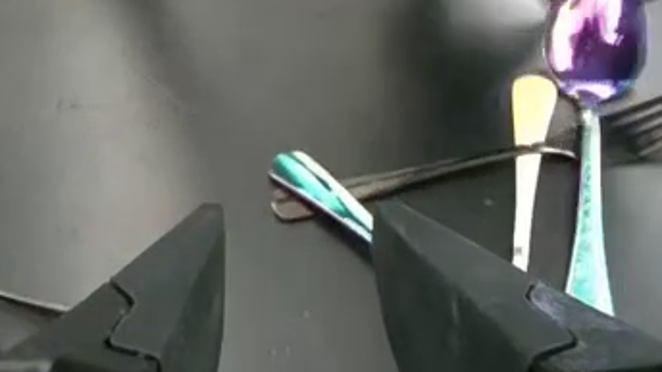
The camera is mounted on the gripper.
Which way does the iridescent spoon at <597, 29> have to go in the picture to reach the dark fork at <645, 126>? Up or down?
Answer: Down.
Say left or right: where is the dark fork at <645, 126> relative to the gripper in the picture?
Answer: Right.
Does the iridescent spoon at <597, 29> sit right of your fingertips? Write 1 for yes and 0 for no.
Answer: 1
